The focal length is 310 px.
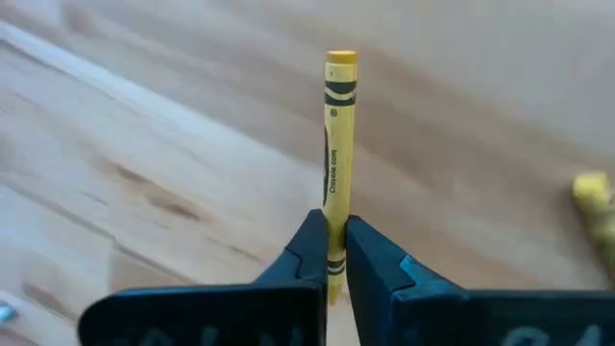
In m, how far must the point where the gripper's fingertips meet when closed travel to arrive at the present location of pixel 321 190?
0.03

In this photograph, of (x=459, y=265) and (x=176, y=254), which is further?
(x=176, y=254)

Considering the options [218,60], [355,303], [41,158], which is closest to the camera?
[355,303]

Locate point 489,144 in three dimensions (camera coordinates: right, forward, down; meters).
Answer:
(0.065, 0.114, -0.011)

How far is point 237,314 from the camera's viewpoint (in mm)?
35

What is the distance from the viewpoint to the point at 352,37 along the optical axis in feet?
0.37

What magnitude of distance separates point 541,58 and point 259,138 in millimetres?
107

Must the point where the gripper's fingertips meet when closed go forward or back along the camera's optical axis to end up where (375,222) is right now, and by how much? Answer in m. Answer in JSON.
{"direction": "forward", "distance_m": 0.026}

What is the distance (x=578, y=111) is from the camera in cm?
10.4

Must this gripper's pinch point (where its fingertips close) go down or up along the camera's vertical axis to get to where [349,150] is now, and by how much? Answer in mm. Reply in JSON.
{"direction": "up", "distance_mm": 25}

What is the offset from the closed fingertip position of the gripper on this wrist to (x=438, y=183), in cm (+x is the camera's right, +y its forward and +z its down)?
(3.9, 1.4, -1.5)

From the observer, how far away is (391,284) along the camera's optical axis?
62 mm

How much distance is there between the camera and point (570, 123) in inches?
4.16

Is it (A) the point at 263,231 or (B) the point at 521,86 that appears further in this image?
(A) the point at 263,231

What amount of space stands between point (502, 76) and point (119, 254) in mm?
208

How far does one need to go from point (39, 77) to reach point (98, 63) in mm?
38

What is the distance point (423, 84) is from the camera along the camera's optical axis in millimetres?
113

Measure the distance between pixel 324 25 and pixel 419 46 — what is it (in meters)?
0.04

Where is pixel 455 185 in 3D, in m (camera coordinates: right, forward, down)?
(0.056, 0.121, 0.005)

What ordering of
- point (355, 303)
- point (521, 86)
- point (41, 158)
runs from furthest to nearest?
point (41, 158) → point (521, 86) → point (355, 303)

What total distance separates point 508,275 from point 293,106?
0.369 ft

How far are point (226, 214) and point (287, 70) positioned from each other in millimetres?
75

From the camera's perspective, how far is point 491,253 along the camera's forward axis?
126 mm

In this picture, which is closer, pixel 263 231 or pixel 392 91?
pixel 392 91

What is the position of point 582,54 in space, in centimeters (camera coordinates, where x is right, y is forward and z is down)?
(8.6, 9.9, -3.8)

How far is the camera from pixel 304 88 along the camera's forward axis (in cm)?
12.4

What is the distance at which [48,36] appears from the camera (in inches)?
5.73
